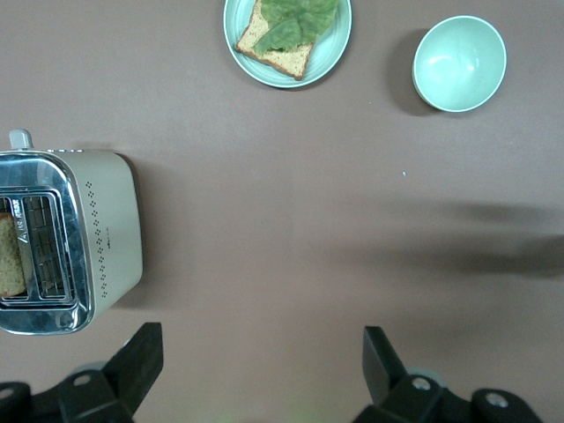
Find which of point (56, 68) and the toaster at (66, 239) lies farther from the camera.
point (56, 68)

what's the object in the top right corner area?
a mint green bowl

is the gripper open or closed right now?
open

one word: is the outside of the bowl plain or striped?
plain

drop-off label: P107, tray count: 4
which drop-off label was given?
P107

